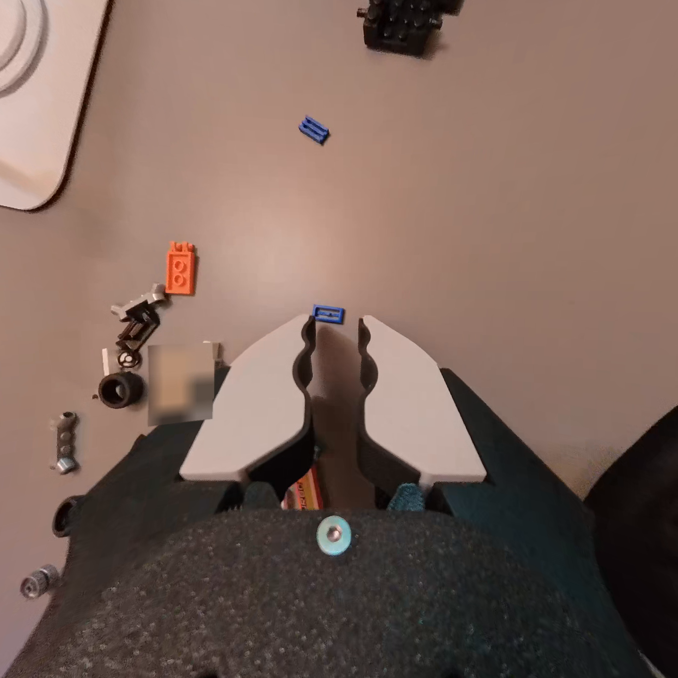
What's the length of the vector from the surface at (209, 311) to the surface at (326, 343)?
It's about 7.2 cm.
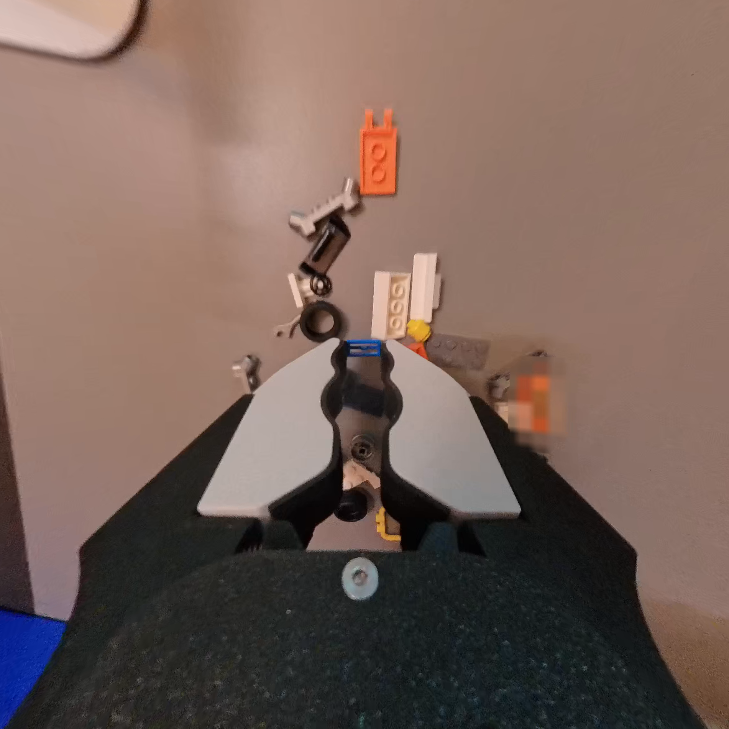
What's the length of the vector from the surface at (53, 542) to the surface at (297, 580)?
It's about 28.0 cm.
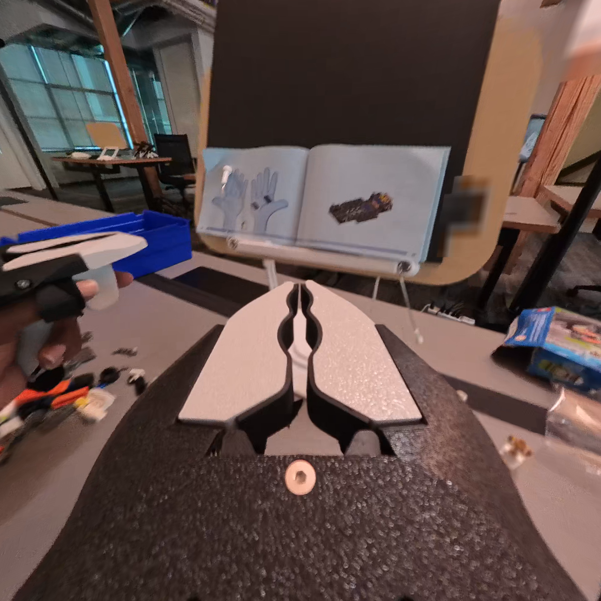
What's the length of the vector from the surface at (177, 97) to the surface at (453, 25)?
It's about 623.4 cm.
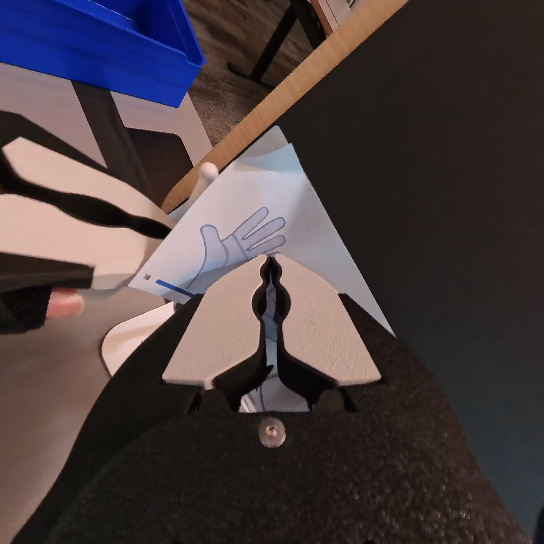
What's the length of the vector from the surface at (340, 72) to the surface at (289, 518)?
It's about 15.6 cm.
